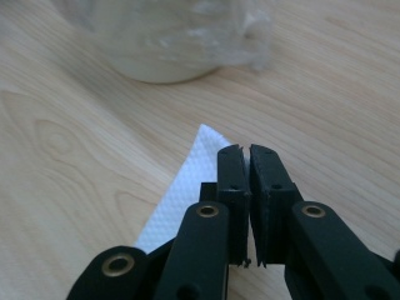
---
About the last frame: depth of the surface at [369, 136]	6 in
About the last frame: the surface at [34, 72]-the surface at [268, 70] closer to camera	the surface at [268, 70]
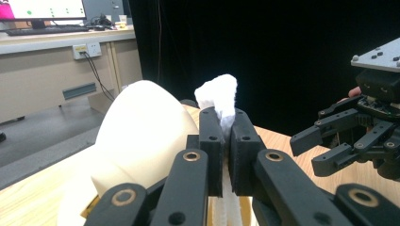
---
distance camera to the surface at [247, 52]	51 in
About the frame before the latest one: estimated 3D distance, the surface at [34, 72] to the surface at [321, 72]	10 in
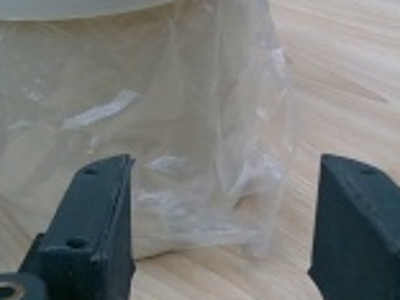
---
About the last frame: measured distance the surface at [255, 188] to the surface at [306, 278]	2 in
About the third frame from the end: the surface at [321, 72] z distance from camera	8 in
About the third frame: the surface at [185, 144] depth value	8 in
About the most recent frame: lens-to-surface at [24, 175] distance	8 in
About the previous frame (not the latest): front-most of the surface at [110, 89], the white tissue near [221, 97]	the white tissue near [221, 97]
